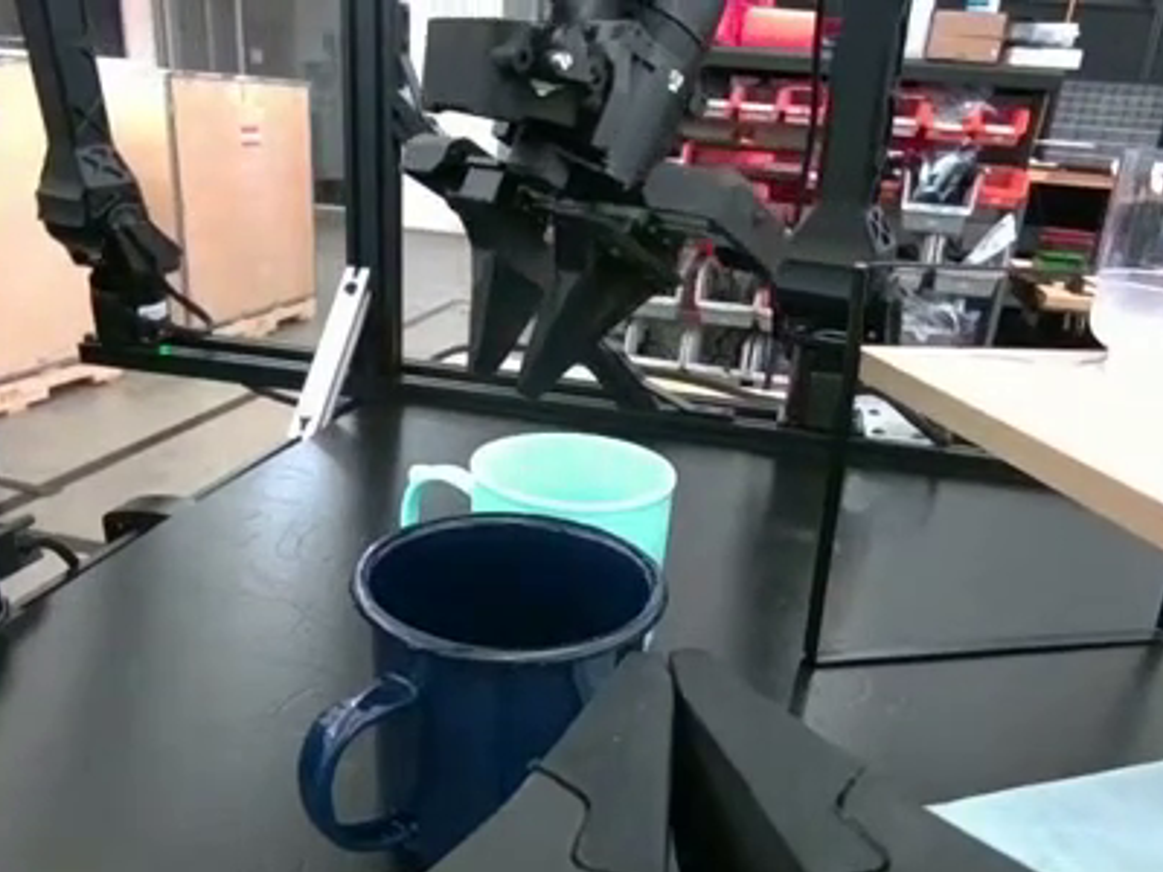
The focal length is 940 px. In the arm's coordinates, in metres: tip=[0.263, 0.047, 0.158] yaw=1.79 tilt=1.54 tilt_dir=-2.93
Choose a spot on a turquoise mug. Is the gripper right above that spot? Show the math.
Turquoise mug: at (597, 481)
Going straight down, the gripper lands: below the image
Offset right in the image ≈ 0.006 m
Offset up in the image ≈ 0.313 m
Image right, in the arm's axes = (cos(yaw), sin(yaw)) = (cos(1.79), sin(1.79)) = (-0.217, 0.976)
Image up, in the arm's axes = (-sin(yaw), cos(yaw)) = (-0.976, -0.217)
Move = offset right · image right + offset up · image up = 0.006 · (-0.217, 0.976) + 0.313 · (-0.976, -0.217) = (-0.307, -0.062) m
New position = tip + move = (0.263, 0.047) + (-0.307, -0.062) = (-0.044, -0.015) m
Length of the move = √((-0.307)² + (-0.062)²) = 0.313 m
Lined up (within 0.02 m)? 0.313 ≥ 0.02, so no
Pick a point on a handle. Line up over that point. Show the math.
Handle: at (376, 832)
Going straight down, the gripper lands: below the image
Offset right in the image ≈ -0.063 m
Offset up in the image ≈ 0.141 m
Image right, in the arm's axes = (cos(yaw), sin(yaw)) = (cos(1.79), sin(1.79)) = (-0.217, 0.976)
Image up, in the arm's axes = (-sin(yaw), cos(yaw)) = (-0.976, -0.217)
Move = offset right · image right + offset up · image up = -0.063 · (-0.217, 0.976) + 0.141 · (-0.976, -0.217) = (-0.124, -0.092) m
New position = tip + move = (0.263, 0.047) + (-0.124, -0.092) = (0.139, -0.045) m
Length of the move = √((-0.124)² + (-0.092)²) = 0.154 m
Lined up before the move (within 0.02 m)? 0.154 ≥ 0.02, so no
